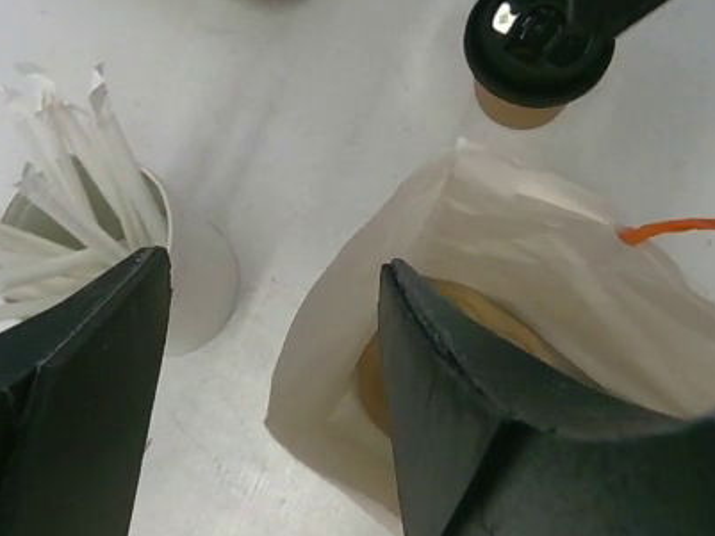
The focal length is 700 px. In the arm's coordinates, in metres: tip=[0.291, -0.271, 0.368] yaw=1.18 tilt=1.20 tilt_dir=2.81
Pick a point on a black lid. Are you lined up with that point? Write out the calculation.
Black lid: pixel (525, 56)
Spot straight below the gripper: (376, 370)
Error right in the picture ≈ 0.100 m
Error up in the picture ≈ 0.173 m
Picture right, in the arm's axes = (cos(yaw), sin(yaw)) = (cos(1.18), sin(1.18)) = (0.381, 0.925)
Picture up, in the arm's axes = (-sin(yaw), cos(yaw)) = (-0.925, 0.381)
Move = error right × picture right + error up × picture up = 0.100 × (0.381, 0.925) + 0.173 × (-0.925, 0.381) = (-0.122, 0.158) m
New position = tip + move = (0.291, -0.271) + (-0.122, 0.158) = (0.169, -0.113) m
Length of the move = √((-0.122)² + 0.158²) = 0.200 m
Lined up (within 0.02 m)? 0.200 ≥ 0.02, so no
